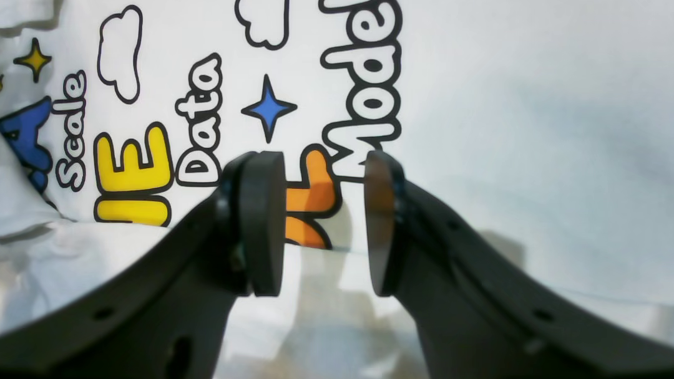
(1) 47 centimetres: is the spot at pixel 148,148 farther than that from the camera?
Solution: no
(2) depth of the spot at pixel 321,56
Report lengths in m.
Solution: about 0.155 metres
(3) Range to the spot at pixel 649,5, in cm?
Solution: about 11.1 centimetres
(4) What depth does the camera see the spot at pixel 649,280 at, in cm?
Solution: about 10.7 centimetres
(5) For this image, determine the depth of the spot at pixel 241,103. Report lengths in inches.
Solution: about 6.8 inches
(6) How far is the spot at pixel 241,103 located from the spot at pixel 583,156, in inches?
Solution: about 5.8 inches
